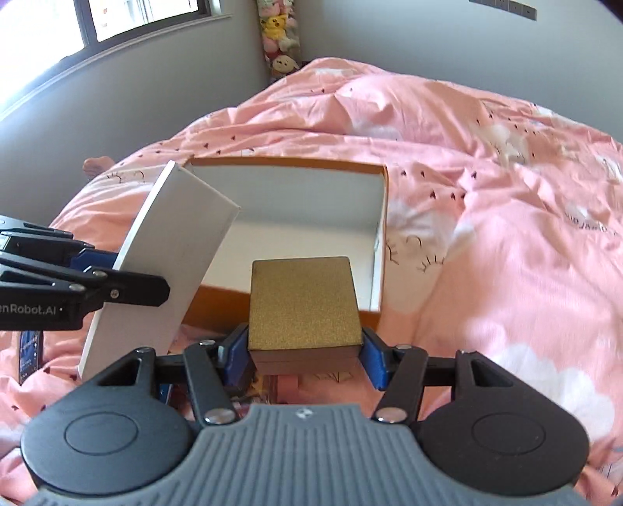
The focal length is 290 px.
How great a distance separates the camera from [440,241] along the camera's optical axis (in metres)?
0.404

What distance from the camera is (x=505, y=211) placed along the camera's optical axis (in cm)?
32.7

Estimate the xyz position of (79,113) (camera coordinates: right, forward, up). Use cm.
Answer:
(-105.6, 90.7, 69.0)

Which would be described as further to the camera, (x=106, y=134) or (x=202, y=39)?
(x=202, y=39)

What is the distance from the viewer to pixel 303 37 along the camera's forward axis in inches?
66.44

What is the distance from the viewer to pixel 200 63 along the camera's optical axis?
1378 mm

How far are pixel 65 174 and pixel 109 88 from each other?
0.469 m

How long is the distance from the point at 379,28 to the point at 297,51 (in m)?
0.639

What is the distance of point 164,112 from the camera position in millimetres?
1329

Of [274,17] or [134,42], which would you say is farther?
[274,17]

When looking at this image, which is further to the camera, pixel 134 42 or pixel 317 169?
pixel 134 42

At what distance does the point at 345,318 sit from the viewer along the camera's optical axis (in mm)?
122

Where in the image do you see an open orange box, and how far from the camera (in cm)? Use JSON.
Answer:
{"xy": [305, 227], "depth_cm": 45.4}

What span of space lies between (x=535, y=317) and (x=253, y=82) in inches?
86.38

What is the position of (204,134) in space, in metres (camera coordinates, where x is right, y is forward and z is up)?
(-0.249, 0.633, 0.312)

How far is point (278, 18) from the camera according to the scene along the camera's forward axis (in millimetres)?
1474

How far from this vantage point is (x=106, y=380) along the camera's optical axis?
0.211ft

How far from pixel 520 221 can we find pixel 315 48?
6.855 ft
